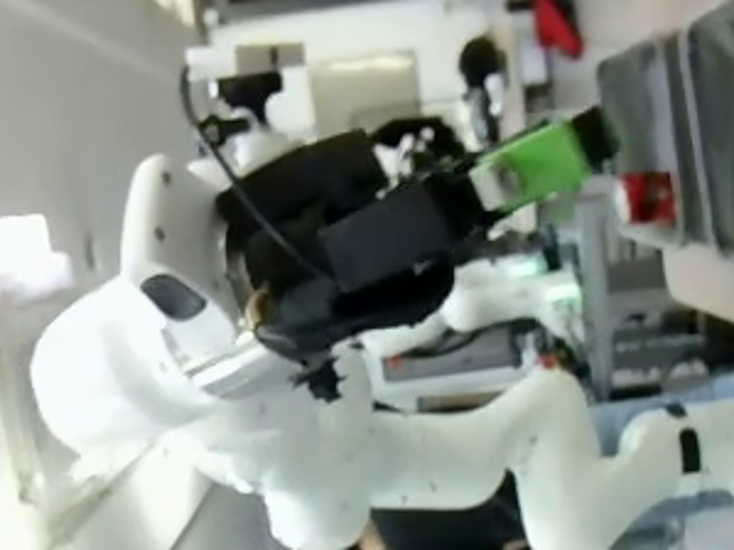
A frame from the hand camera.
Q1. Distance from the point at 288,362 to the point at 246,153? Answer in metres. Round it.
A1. 0.10 m

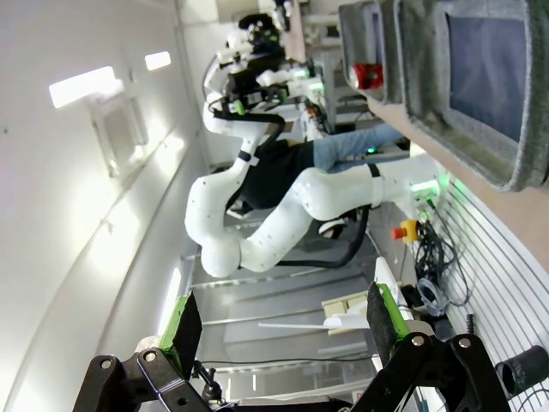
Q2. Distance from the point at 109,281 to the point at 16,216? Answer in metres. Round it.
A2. 1.03 m

